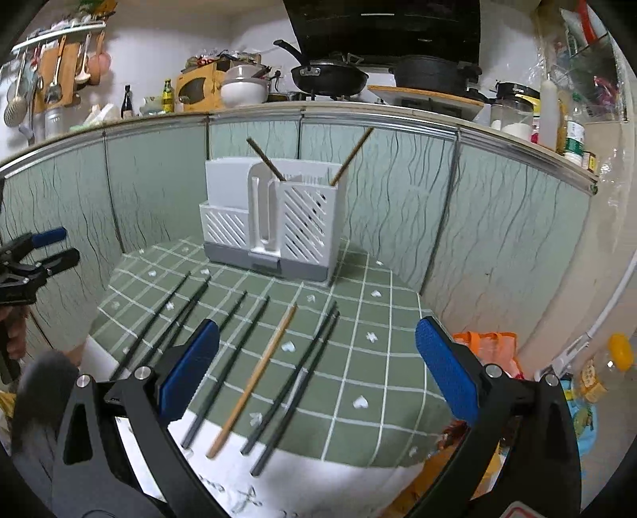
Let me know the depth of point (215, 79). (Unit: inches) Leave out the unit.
36.1
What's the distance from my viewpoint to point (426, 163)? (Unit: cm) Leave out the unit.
54.2
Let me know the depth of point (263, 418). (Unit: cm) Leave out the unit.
19.8
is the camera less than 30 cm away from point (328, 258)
No
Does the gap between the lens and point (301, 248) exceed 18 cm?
Yes
